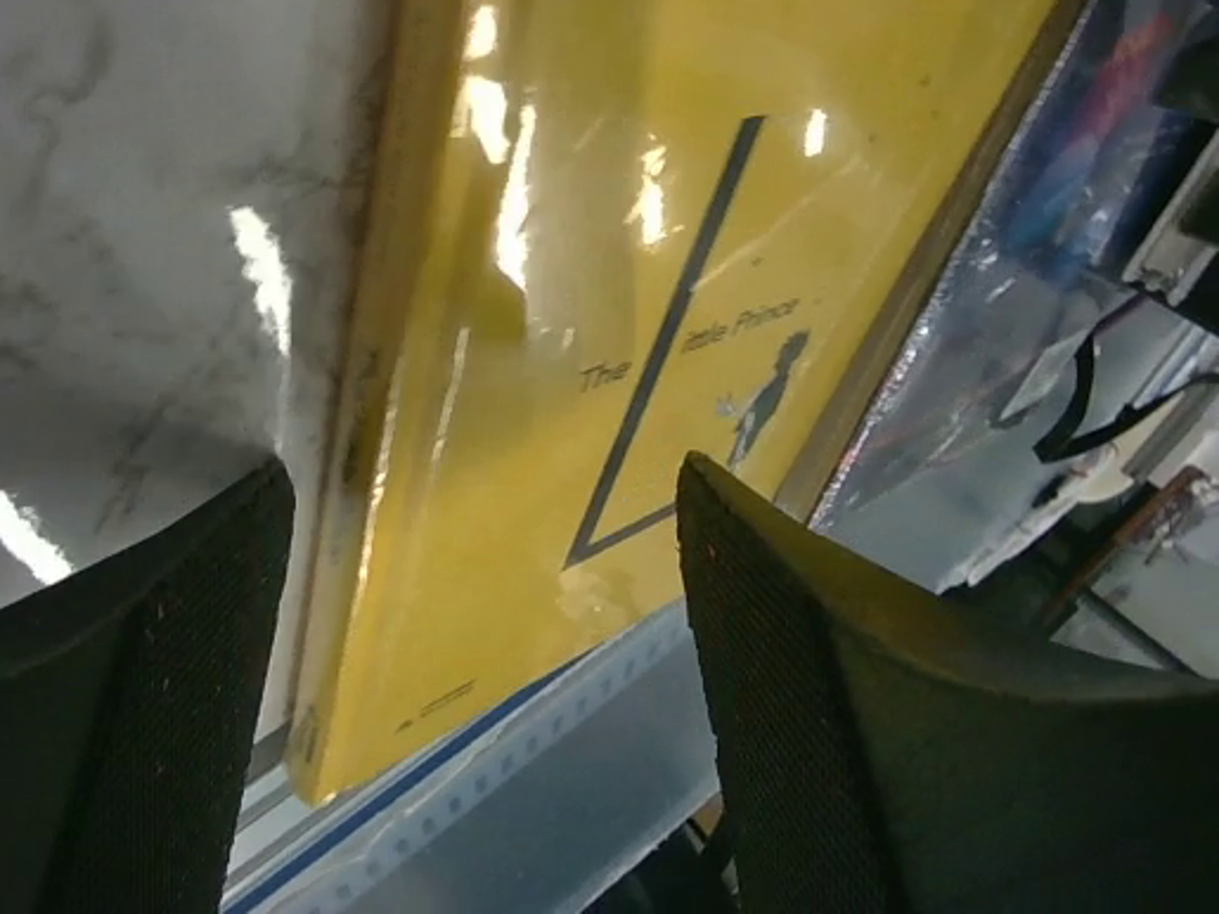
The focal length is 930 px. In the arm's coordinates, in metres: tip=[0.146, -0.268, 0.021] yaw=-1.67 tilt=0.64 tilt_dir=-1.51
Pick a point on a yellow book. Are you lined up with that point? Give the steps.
Yellow book: at (720, 20)
Where the gripper would land if lowered straight down: (464, 454)
Error right in the image ≈ 0.040 m
Error up in the image ≈ 0.063 m
Image right, in the arm's axes = (cos(yaw), sin(yaw)) = (cos(-1.67), sin(-1.67)) = (-0.099, -0.995)
Image up, in the arm's axes = (-sin(yaw), cos(yaw)) = (0.995, -0.099)
Move = error right × image right + error up × image up = 0.040 × (-0.099, -0.995) + 0.063 × (0.995, -0.099) = (0.059, -0.046) m
Target = tip + move = (0.146, -0.268) + (0.059, -0.046) = (0.205, -0.314) m
Distance to move = √(0.059² + (-0.046)²) = 0.075 m
Lined up (within 0.02 m)? 0.075 ≥ 0.02, so no
